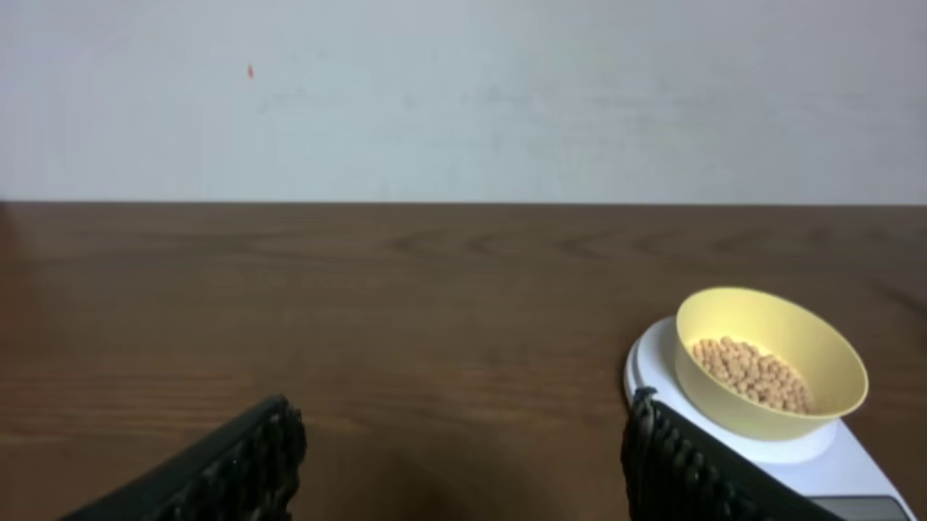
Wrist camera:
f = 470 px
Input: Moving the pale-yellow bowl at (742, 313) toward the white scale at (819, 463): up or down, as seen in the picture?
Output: Down.
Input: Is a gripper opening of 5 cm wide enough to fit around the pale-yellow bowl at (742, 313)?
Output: No.
